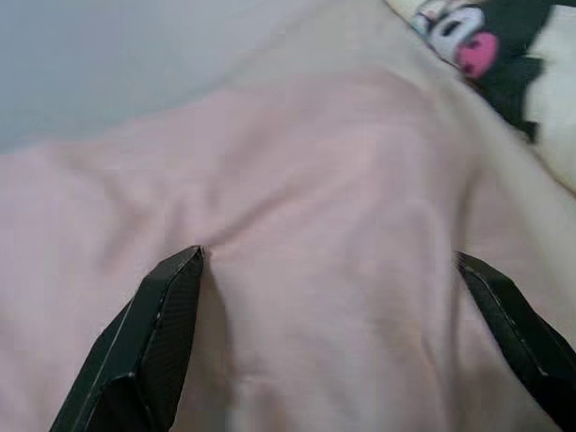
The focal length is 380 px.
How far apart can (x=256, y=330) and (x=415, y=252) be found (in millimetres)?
47

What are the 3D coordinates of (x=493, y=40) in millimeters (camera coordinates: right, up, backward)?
(164, 140, -300)

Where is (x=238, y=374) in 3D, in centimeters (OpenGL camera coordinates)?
(-1.3, -4.1, -10.0)

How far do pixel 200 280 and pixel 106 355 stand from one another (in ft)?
0.123

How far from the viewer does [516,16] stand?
11.59 inches

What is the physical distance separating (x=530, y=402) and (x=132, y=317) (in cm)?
8.5

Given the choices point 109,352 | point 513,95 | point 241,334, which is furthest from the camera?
point 513,95

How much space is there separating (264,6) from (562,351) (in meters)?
0.943

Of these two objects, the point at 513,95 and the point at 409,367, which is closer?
the point at 409,367

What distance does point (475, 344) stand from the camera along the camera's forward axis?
94 millimetres

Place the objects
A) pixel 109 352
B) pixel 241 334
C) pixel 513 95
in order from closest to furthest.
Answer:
1. pixel 109 352
2. pixel 241 334
3. pixel 513 95

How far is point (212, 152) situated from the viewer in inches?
5.67

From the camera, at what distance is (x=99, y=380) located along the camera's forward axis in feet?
0.219

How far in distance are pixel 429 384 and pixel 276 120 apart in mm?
108

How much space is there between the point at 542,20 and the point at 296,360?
31.3 centimetres

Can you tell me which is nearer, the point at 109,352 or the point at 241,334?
the point at 109,352

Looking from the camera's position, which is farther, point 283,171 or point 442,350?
point 283,171

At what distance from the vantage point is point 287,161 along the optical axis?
0.136 metres

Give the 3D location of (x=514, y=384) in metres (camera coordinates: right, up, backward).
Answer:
(0.051, -0.038, -0.085)

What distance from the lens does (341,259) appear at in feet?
0.338

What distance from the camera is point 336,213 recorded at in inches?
4.56

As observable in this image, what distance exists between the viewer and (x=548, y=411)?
0.254 ft

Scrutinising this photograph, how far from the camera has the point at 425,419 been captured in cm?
8.5
